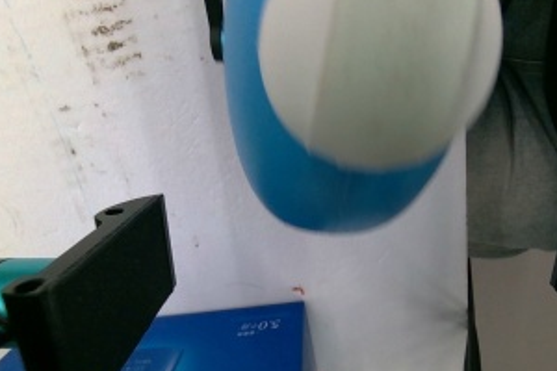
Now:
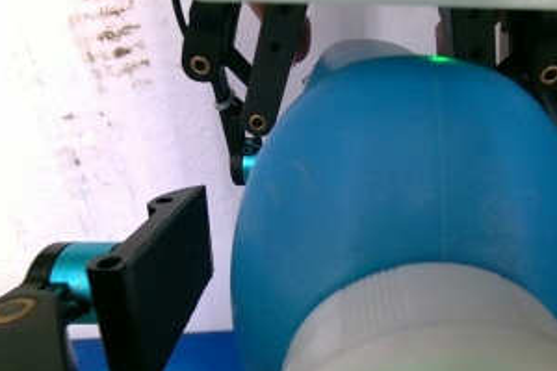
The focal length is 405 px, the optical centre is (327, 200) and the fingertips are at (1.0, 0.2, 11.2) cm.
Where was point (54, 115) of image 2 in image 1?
[50, 107]
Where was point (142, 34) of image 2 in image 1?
[134, 28]
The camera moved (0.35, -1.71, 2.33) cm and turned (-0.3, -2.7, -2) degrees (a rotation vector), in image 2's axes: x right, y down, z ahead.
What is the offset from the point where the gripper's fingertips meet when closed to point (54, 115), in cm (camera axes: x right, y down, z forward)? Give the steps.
In image 1: (50, 107)
Lens distortion: small
Corrected for the turn = (50, 107) rotated by (0.3, 2.7, 2) degrees = (80, 99)
Shift in x = 80 - 54 = 26 px
Pixels from centre = 80 - 327 = -247 px
Depth = (focal length × move right - pixels from centre × move ahead) / shift = (405 × 0.35 - (-247) × 2.33) / 26 = (141.75 - (-575.51)) / 26 = 717.26 / 26 = 27.6 cm
Right of the camera ≈ -18.8 cm
Down from the camera ≈ -5.8 cm
Offset = (right, down, depth) - fingertips = (-18.8, -5.8, 27.6) - (1.0, 0.2, 11.2) = (-19.8, -6.0, 16.4) cm
Between the fingers? no
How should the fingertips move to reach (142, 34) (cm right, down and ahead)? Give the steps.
In image 1: (134, 28)
Lens distortion: small
Corrected for the turn = (134, 28) rotated by (0.3, 2.7, 2) degrees = (162, 23)
Shift in x = 162 - 142 = 20 px
Pixels from centre = 162 - 327 = -165 px
Depth = (focal length × move right - pixels from centre × move ahead) / shift = (405 × 0.35 - (-165) × 2.33) / 20 = (141.75 - (-384.45)) / 20 = 526.2 / 20 = 26.3 cm
Right of the camera = (x - centre x) × depth / focal length = (142 - 327) × 26.3 / 405 = -12.0 cm
Down from the camera = (y - centre y) × depth / focal length = (34 - 200) × 26.3 / 405 = -10.8 cm
Offset = (right, down, depth) - fingertips = (-12.0, -10.8, 26.3) - (1.0, 0.2, 11.2) = (-13.0, -11.0, 15.1) cm
Between the fingers? no
